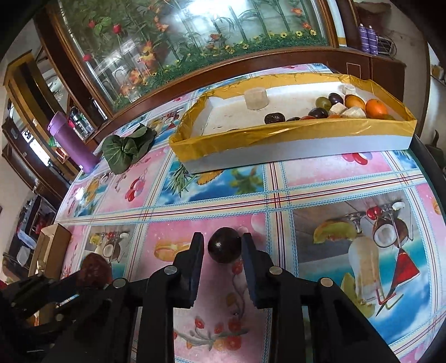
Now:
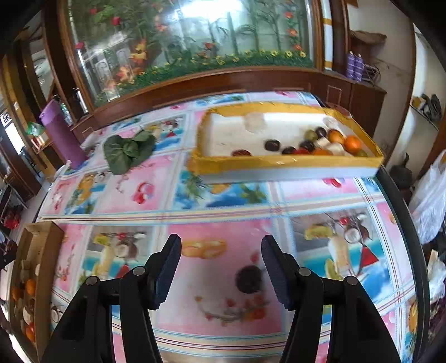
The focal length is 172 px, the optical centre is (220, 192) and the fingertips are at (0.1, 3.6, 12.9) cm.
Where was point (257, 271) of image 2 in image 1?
[238, 286]
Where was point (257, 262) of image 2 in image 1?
[240, 274]
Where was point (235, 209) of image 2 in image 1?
[222, 202]
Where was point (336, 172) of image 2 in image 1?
[358, 144]
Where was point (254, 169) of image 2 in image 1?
[243, 148]
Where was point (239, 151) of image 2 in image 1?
[230, 130]
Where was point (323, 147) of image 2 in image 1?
[338, 113]
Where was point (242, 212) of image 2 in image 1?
[229, 205]
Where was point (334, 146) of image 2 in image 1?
[351, 111]
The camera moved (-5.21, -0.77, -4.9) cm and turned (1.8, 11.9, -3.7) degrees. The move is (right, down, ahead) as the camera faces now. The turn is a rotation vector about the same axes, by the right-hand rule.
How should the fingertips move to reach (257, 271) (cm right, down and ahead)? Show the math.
Match in image 1: (238, 286)
Lens distortion: large, but it has little effect on this depth
With the camera's turn undone = (238, 286) rotated by (-1.8, -11.9, 3.7) degrees = (196, 293)
Parallax in x = 196 - 257 = -61 px
Pixels from centre = 196 - 220 = -24 px
Depth = (focal length * move right - pixels from centre * move ahead) / parallax = (172 * (-5.21) - (-24) * (-4.9)) / (-61) = (-896.12 - 117.6) / (-61) = -1013.72 / (-61) = 16.6 cm
Right of the camera ~ 4.0 cm
Down from the camera ~ 8.4 cm
Offset = (right, down, depth) - fingertips = (4.0, 8.4, 16.6) - (0.1, 3.6, 12.9) = (3.9, 4.8, 3.7) cm
Between the fingers? no
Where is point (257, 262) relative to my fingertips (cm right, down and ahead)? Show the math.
Match in image 1: (240, 274)
Lens distortion: small
With the camera's turn undone = (240, 274) rotated by (-1.8, -11.9, 3.7) degrees = (199, 281)
Parallax in x = 199 - 257 = -58 px
Pixels from centre = 199 - 220 = -21 px
Depth = (focal length * move right - pixels from centre * move ahead) / parallax = (172 * (-5.21) - (-21) * (-4.9)) / (-58) = (-896.12 - 102.9) / (-58) = -999.02 / (-58) = 17.2 cm
Right of the camera ~ 4.0 cm
Down from the camera ~ 7.6 cm
Offset = (right, down, depth) - fingertips = (4.0, 7.6, 17.2) - (0.1, 3.6, 12.9) = (3.9, 4.0, 4.3) cm
Between the fingers? no
